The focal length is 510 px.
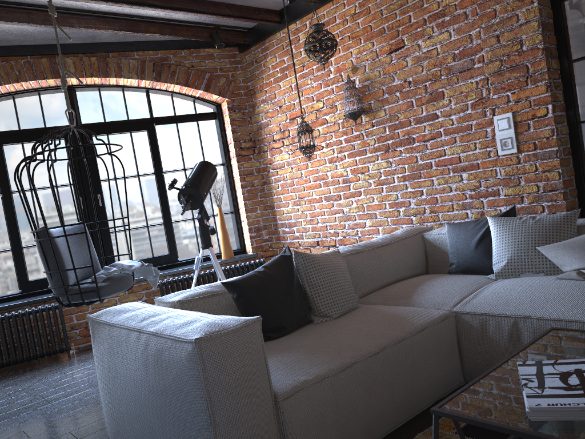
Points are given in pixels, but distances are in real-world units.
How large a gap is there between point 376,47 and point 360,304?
2.13 metres

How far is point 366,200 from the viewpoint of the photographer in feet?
14.0

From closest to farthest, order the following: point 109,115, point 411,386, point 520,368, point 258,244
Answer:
point 520,368 < point 411,386 < point 258,244 < point 109,115

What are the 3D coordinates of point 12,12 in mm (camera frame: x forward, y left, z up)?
(3675, 2029, 1522)

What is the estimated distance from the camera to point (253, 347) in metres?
1.66

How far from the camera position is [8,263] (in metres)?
37.4

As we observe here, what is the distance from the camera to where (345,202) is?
14.6 ft

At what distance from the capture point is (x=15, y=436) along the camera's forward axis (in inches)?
108

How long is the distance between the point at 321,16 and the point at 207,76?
1363 millimetres

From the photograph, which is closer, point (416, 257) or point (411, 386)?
point (411, 386)

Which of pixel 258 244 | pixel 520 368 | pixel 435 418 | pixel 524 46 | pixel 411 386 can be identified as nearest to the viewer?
pixel 435 418

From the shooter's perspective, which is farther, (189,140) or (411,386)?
(189,140)

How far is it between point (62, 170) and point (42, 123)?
383cm

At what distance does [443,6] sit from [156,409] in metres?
3.11

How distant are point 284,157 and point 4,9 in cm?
255

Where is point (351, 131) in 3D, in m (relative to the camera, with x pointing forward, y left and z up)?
(4.26, -0.49, 0.77)

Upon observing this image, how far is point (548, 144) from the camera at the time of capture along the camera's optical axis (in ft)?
10.1

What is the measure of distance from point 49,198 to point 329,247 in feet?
128

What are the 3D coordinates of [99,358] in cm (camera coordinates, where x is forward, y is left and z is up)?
(219, 84, -59)

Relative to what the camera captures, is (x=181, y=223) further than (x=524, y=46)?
Yes

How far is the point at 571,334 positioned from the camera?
5.69 ft

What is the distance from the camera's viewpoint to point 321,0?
4215 mm

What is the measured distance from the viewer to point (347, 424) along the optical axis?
190cm
